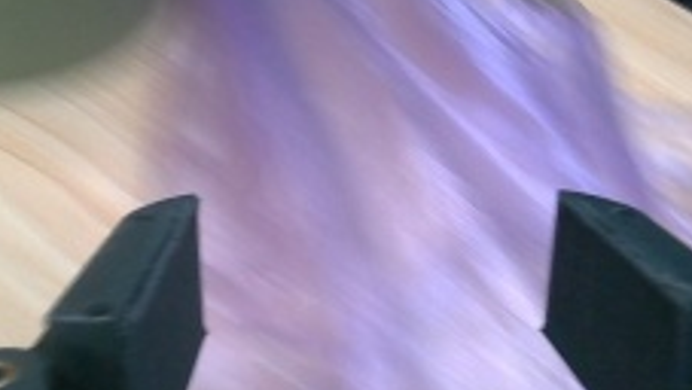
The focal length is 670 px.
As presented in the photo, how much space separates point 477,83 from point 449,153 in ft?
0.176

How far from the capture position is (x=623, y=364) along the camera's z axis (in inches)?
3.28

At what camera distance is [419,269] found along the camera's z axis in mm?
230

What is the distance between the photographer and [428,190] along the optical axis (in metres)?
0.256

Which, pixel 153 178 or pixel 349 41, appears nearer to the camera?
pixel 153 178

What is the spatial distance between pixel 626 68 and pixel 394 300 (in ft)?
0.717

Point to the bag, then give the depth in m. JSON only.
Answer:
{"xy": [406, 248], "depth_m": 0.235}

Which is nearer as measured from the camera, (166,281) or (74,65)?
(166,281)

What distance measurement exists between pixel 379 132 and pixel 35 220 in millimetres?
134

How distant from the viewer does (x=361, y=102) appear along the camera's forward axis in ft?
0.914

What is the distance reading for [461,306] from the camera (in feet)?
0.739

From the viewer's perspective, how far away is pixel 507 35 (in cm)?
34.6

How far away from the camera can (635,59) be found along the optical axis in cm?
36.8

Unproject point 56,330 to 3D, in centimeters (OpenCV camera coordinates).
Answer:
(-2.9, 1.3, 6.4)

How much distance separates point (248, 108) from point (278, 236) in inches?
2.40

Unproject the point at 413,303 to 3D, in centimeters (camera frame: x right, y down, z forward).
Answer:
(2.2, 3.6, 22.0)

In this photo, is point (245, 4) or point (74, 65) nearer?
point (74, 65)

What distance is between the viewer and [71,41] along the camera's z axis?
23.3cm
